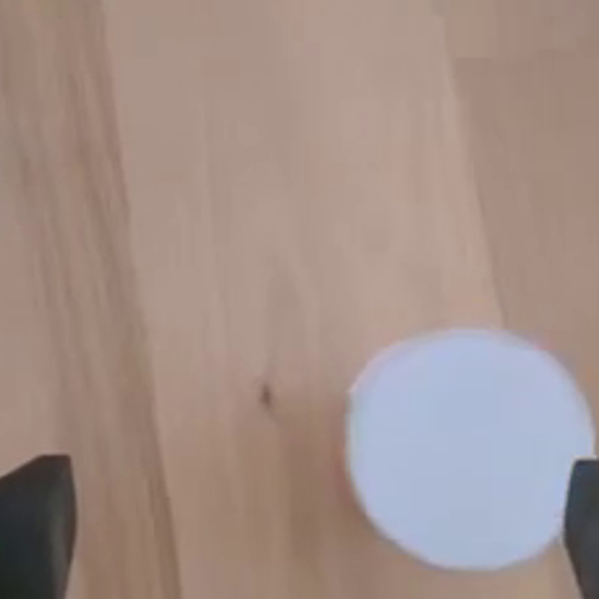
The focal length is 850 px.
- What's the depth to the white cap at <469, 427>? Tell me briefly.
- That's 6.1 in.
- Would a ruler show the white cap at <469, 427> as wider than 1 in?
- Yes.
